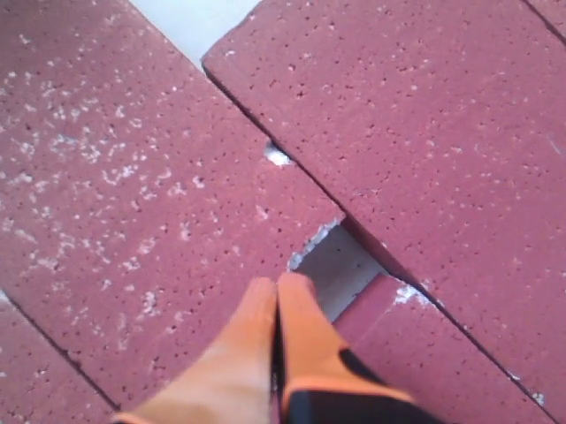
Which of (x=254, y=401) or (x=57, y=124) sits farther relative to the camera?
(x=57, y=124)

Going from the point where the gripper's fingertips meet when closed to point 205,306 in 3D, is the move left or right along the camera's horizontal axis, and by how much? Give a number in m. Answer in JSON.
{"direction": "left", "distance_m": 0.030}

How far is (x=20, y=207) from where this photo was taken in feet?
0.585

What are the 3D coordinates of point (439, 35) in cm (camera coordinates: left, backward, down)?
(-6.7, -18.8, -6.8)

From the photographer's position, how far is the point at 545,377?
0.592 ft

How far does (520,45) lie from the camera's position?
0.189m

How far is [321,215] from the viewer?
0.597 ft

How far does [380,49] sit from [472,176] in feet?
0.219

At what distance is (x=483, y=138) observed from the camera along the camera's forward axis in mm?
186

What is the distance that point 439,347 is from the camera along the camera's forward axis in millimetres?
180

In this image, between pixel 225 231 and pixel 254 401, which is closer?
pixel 254 401

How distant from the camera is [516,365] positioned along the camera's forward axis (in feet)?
0.592

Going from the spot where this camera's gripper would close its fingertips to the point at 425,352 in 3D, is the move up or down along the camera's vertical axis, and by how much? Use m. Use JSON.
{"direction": "down", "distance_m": 0.033}

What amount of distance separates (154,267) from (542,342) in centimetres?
16.2

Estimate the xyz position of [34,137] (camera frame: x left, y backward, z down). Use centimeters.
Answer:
(10.2, -18.1, -2.3)

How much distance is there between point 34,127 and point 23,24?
45 millimetres

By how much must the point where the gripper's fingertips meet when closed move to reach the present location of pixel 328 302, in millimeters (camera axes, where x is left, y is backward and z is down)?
(-22, -78, 18)

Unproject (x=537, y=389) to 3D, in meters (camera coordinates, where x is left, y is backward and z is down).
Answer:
(-0.105, -0.180, 0.081)

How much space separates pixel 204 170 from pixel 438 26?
118 millimetres

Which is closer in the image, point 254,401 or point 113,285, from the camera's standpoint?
point 254,401

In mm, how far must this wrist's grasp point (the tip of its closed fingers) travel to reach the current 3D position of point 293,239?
63

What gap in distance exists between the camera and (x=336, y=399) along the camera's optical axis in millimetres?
64

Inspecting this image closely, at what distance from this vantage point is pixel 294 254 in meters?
0.181

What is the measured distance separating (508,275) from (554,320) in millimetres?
26

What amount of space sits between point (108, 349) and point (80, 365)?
0.041 feet
